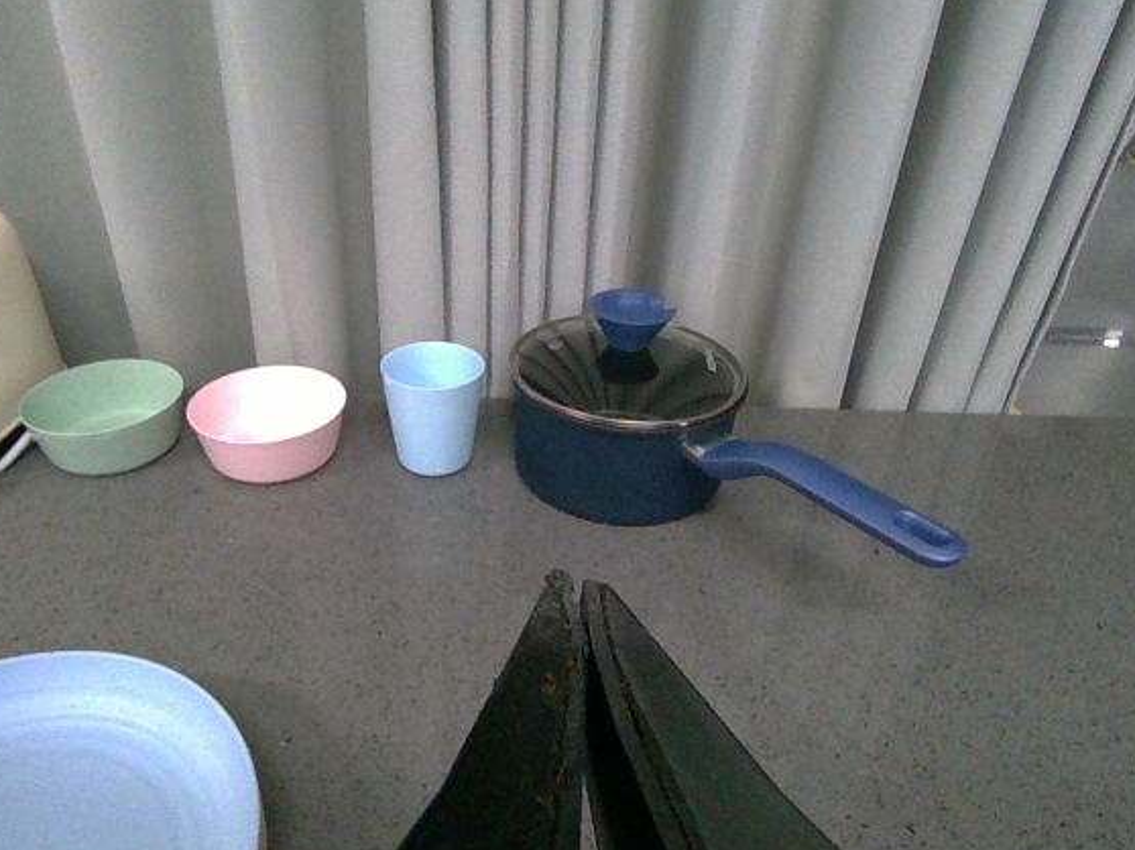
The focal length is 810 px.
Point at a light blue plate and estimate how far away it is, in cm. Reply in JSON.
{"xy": [33, 781], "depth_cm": 36.4}
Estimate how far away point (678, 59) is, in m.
0.594
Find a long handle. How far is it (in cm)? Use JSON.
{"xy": [847, 499], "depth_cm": 43.7}
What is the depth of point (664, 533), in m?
0.551
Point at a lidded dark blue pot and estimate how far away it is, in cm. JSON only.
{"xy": [629, 421], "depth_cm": 51.2}
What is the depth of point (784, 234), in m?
0.666
